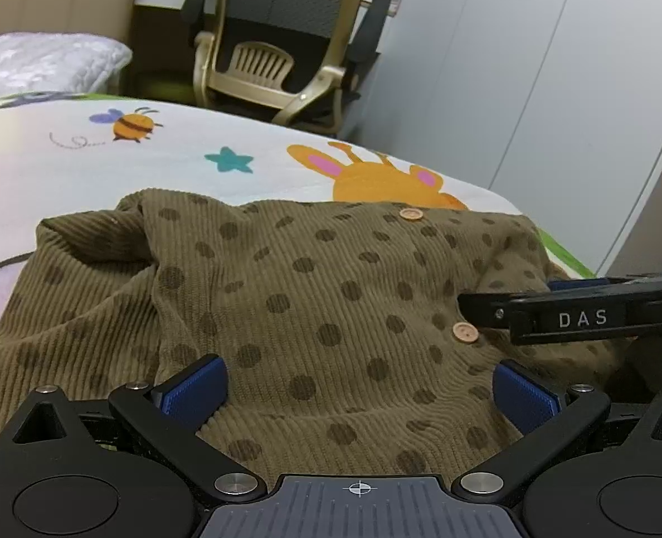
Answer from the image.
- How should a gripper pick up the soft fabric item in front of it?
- Pinch a raised fold gently
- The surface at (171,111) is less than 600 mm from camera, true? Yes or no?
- yes
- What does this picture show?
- A robot gripper with blue finger pads is positioned at a brown spotted corduroy garment lying on a white surface with cartoon prints, with an office-style chair behind it.
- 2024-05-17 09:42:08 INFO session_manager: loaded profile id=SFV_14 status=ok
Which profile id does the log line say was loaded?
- The log line says the loaded profile id was SFV_14.
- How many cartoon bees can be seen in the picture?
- Just one
